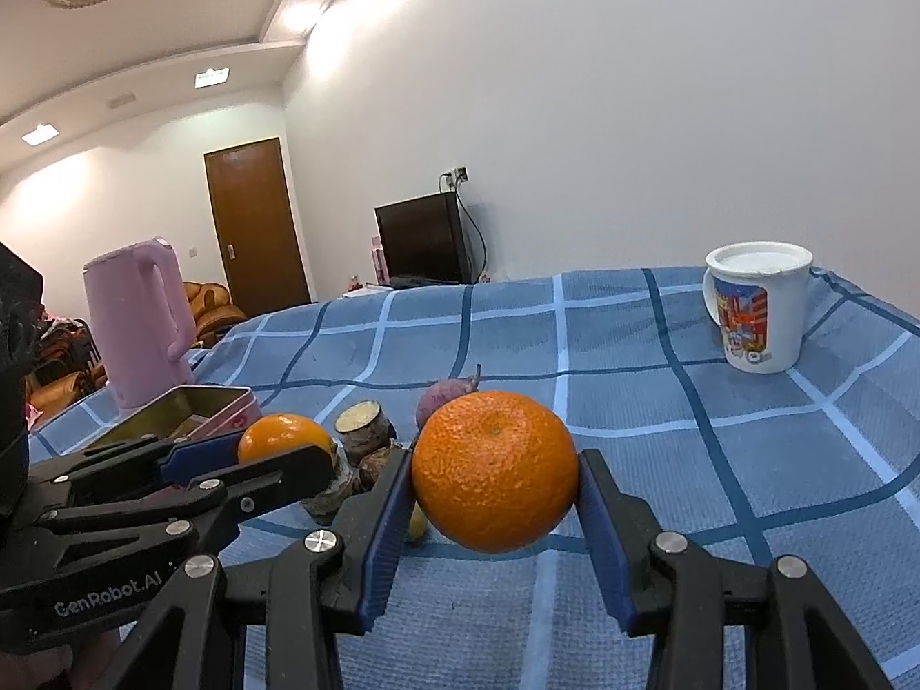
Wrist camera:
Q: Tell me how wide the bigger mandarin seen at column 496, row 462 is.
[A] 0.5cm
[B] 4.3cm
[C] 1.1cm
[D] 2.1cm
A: B
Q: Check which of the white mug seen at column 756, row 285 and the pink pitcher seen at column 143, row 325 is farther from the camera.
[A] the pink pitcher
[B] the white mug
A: A
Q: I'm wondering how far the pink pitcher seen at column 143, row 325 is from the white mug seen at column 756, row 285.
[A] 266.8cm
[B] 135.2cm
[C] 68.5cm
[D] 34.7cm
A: C
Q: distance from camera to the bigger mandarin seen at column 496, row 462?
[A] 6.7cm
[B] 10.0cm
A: B
